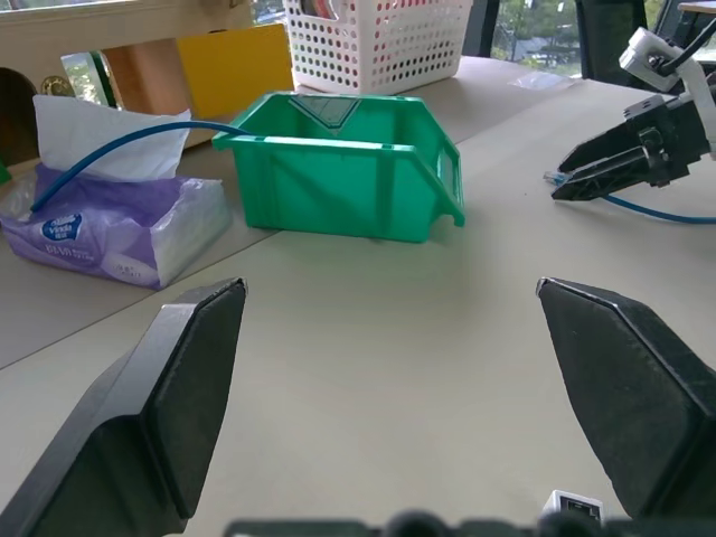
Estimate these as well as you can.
Is it more than 70 cm from the camera to pixel (318, 111)? Answer in JSON. -> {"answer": false}
Pixel (365, 102) or pixel (43, 364): which one is nearer the camera? Answer in JSON. -> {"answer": "pixel (43, 364)"}
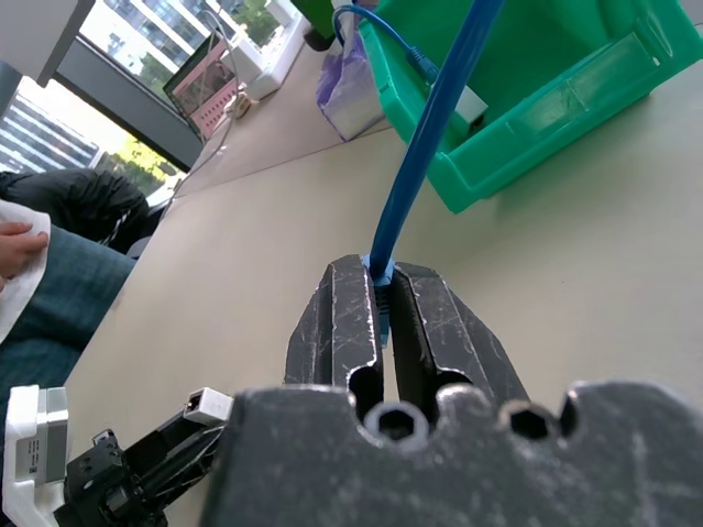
Is it more than 140 cm from the camera to the seated person @ (54, 319)? Answer in JSON. -> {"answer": false}
Pixel (486, 280) or pixel (201, 291): which one is nearer the camera? Answer in JSON. -> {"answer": "pixel (486, 280)"}
